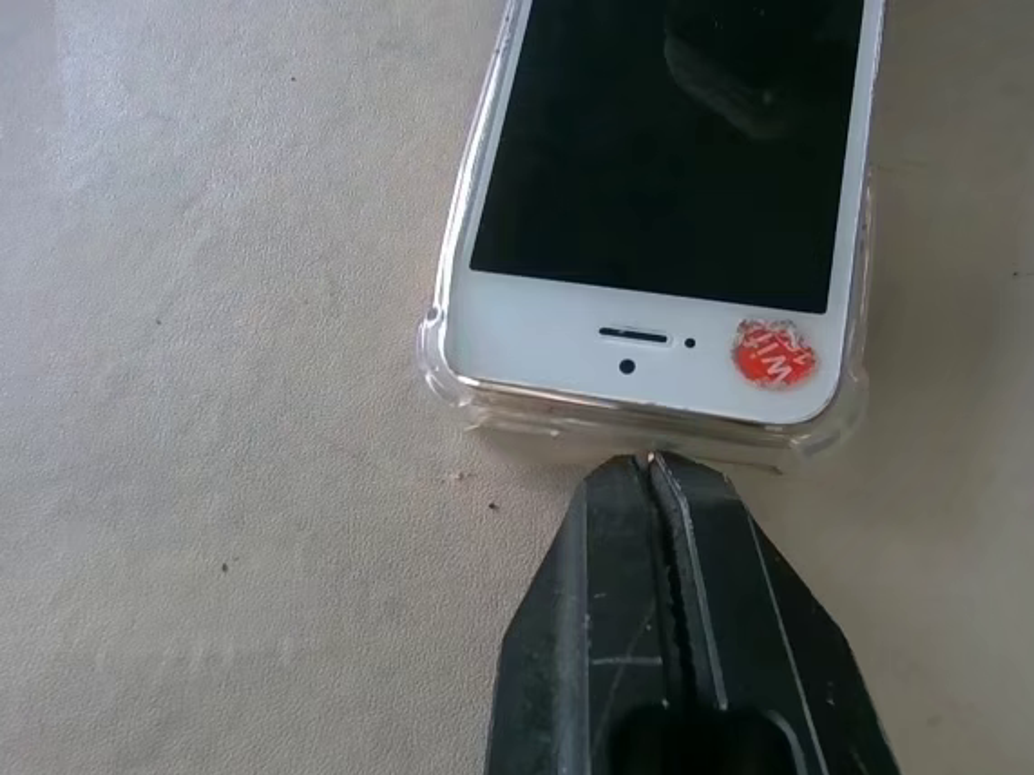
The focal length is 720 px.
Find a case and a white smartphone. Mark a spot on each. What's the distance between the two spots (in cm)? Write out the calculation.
Case: pixel (593, 426), depth ≈ 10.8 cm
White smartphone: pixel (649, 252), depth ≈ 10.3 cm
Gap in the image plane ≈ 2.6 cm
Depth gap = 10.8 − 10.3 = 0.5 cm
Distance = √(gap in the image plane² + depth gap²) = √(2.6² + 0.5²) = 2.6 cm
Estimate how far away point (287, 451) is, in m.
0.115
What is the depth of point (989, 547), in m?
0.103
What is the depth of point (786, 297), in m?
0.099
